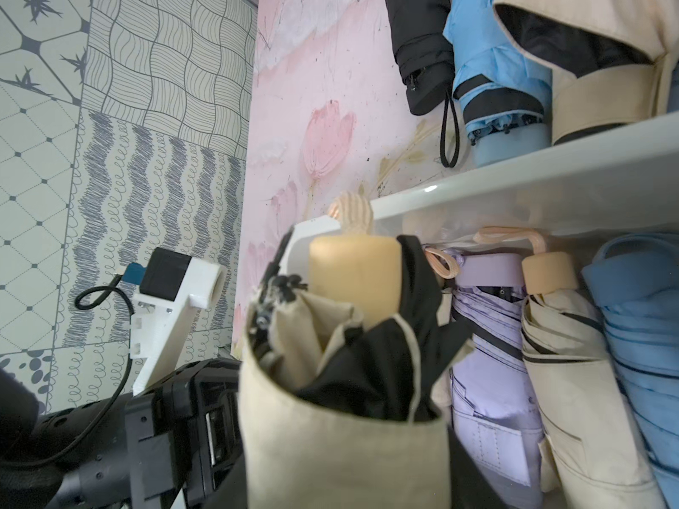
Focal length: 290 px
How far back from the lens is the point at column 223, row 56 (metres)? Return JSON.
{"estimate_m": 0.608}

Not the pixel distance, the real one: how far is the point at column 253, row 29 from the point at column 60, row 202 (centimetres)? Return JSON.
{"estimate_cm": 50.8}

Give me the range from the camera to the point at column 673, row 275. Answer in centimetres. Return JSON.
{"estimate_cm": 14.5}

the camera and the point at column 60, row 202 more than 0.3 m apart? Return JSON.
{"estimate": true}

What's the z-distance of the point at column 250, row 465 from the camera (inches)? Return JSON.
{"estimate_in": 2.7}

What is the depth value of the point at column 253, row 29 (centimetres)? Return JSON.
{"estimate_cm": 65.1}

